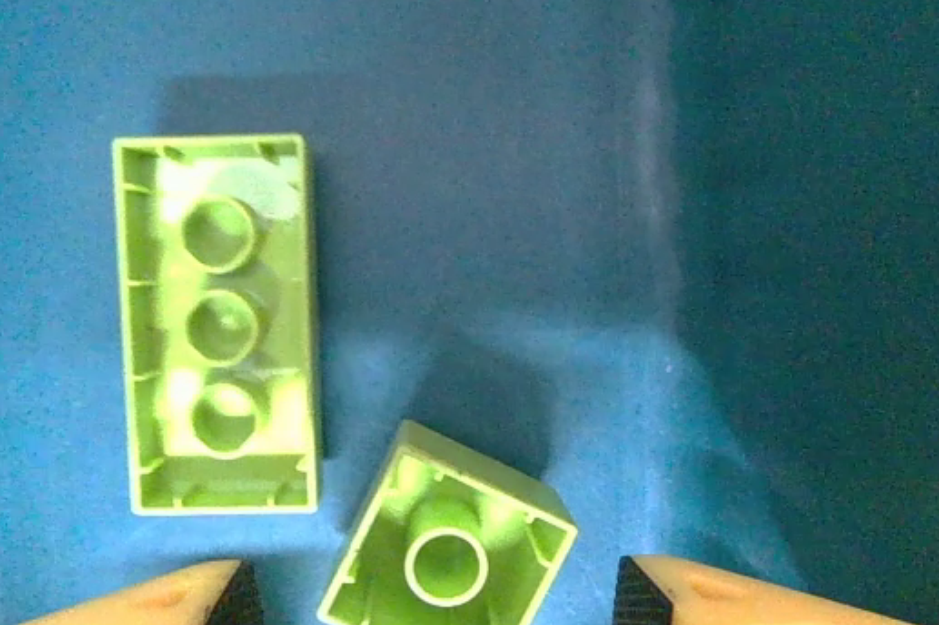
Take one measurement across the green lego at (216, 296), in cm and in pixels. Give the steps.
Real span ≈ 6.3 cm
Opposite edges: (211, 137), (223, 513)
Span in pixels = √((223 - 211)² + (513 - 137)²) = 376 px
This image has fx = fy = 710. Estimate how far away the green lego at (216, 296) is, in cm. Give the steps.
Distance = focal length × real span / span in pixels = 710 × 6.3 / 376 = 11.9 cm
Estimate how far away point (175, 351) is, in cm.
12.0
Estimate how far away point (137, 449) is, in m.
0.119
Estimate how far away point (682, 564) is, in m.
0.086
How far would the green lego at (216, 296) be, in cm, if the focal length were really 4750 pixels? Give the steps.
Distance = focal length × real span / span in pixels = 4750 × 6.3 / 376 = 79.6 cm
